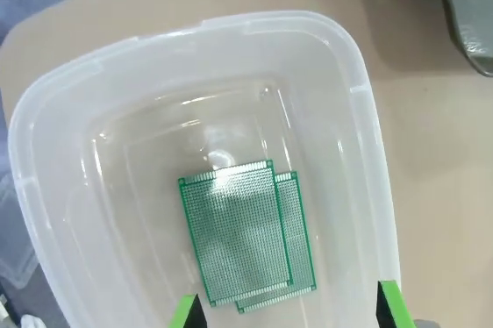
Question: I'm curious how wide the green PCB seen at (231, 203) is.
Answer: It's about 3.2 inches across.

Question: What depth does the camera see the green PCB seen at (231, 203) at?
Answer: The depth is 10.6 inches.

